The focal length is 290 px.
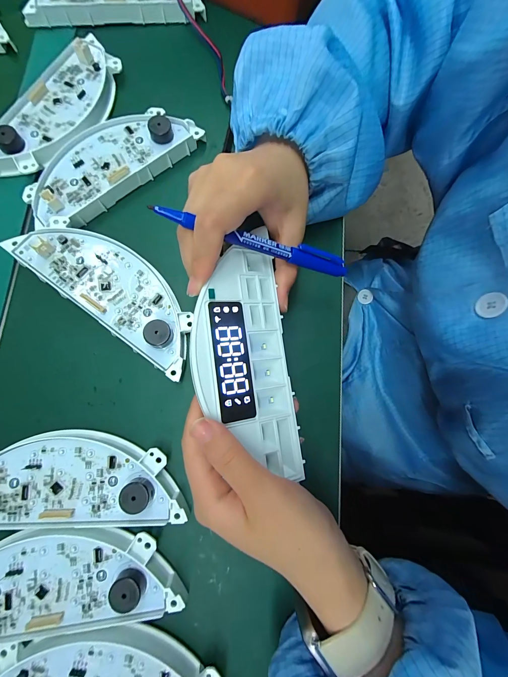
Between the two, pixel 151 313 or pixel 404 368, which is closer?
pixel 151 313

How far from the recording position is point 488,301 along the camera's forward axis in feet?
0.714

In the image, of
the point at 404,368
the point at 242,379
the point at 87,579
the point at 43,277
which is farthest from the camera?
the point at 404,368

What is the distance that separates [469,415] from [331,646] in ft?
0.614

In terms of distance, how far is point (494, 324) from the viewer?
20.6 centimetres

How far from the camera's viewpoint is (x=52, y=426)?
0.765 feet

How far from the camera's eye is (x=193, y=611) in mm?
210

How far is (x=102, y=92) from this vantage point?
281 millimetres

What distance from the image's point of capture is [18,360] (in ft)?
0.805

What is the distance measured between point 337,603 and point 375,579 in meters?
0.032

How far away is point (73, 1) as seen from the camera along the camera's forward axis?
0.991 ft

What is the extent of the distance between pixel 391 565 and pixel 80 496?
228mm

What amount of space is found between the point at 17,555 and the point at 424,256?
40.7cm

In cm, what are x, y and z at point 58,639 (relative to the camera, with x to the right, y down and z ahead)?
(-13.4, 20.6, 19.6)

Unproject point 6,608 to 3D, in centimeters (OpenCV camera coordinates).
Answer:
(-17.3, 18.9, 20.0)

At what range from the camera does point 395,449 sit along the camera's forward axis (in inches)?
14.56

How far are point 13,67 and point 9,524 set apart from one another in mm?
481

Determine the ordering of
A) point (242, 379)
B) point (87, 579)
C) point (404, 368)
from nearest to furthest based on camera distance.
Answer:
point (242, 379), point (87, 579), point (404, 368)

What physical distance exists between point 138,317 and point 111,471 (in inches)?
4.74

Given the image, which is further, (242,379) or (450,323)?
(450,323)

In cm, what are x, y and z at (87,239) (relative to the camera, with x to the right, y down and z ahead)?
(-14.2, -8.4, 24.3)

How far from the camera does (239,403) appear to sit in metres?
0.173

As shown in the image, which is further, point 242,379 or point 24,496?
point 24,496
